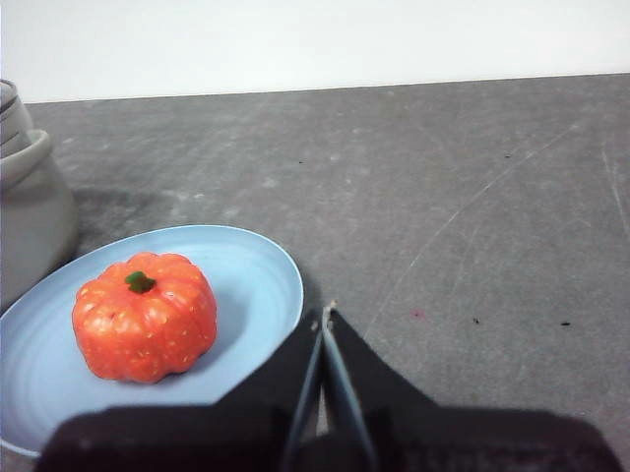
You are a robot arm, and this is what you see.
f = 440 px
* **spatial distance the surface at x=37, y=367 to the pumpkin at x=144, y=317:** 10.2 centimetres
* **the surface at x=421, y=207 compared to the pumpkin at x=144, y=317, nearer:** the pumpkin at x=144, y=317
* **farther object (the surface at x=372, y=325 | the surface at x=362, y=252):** the surface at x=362, y=252
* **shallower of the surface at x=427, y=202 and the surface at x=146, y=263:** the surface at x=146, y=263
